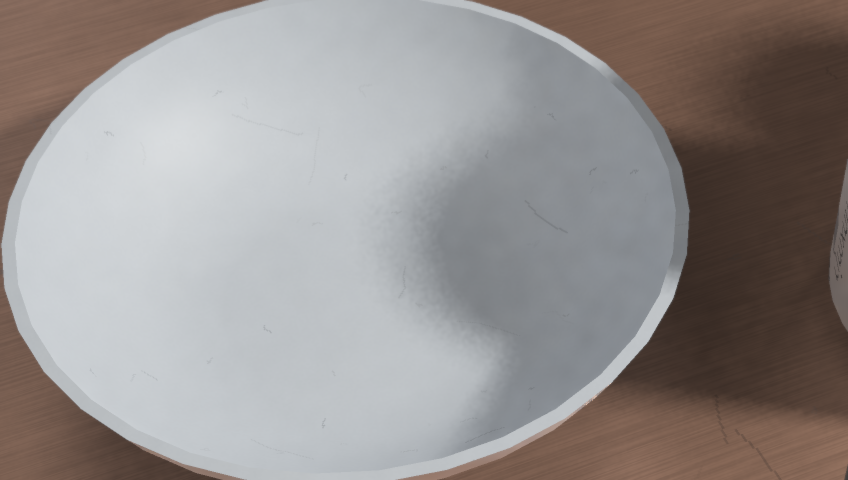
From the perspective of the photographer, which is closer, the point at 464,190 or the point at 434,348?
the point at 434,348

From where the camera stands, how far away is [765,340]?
425 millimetres

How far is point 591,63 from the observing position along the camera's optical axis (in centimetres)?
44.0

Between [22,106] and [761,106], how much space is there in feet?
0.65

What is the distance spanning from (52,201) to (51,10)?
111 mm

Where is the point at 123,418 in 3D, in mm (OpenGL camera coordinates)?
(-63, -38, -382)

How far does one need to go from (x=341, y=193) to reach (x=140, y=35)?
0.298ft

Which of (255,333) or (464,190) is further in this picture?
(464,190)

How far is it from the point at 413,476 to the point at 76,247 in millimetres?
114

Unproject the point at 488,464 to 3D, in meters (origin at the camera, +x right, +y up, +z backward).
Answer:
(0.014, -0.050, -0.403)

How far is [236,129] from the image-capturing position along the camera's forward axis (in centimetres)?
46.0

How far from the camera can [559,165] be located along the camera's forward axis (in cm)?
44.5

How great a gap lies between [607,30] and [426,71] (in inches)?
2.61

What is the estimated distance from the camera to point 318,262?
0.44 m

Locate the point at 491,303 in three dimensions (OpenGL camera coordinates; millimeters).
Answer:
(16, -15, -431)

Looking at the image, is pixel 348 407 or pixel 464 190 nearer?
pixel 348 407

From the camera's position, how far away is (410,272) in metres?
0.44

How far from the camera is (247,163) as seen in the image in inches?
18.09

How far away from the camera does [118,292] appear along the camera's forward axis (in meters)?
0.43

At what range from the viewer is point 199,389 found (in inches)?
16.31

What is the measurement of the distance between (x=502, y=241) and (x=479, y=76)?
0.146 feet
